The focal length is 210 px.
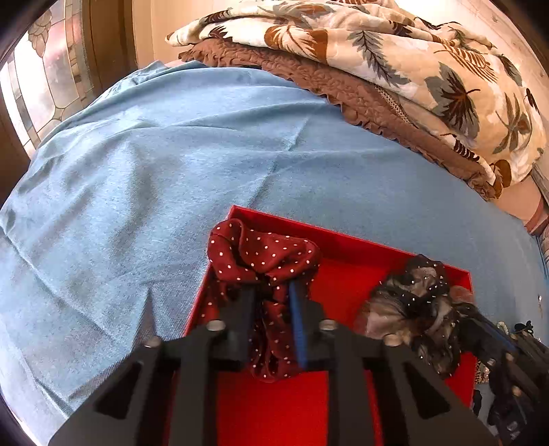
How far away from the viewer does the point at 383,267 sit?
0.509ft

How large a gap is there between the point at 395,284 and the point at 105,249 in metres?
0.23

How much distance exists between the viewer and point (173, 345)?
0.07m

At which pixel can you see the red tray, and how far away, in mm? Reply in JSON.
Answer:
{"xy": [343, 240], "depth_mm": 142}

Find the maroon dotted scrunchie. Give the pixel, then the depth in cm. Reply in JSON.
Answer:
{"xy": [261, 254], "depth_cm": 11.2}

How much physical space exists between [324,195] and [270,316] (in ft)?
0.46

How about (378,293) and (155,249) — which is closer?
(378,293)

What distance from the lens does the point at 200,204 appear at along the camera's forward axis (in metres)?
0.18

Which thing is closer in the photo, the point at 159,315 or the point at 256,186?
the point at 159,315

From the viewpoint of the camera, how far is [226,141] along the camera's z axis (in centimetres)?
22.5

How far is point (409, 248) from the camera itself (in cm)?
18.8

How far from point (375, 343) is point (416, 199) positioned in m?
0.24

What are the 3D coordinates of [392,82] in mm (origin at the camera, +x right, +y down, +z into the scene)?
(190, -235, 234)

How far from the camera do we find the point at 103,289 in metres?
0.12

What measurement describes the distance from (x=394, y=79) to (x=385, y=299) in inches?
12.78

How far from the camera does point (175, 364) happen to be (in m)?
0.06

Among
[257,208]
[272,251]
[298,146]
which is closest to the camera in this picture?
[272,251]

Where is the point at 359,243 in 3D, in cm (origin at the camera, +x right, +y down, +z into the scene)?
(6.1, 0.9, 14.0)

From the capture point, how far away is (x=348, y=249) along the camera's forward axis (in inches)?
5.82
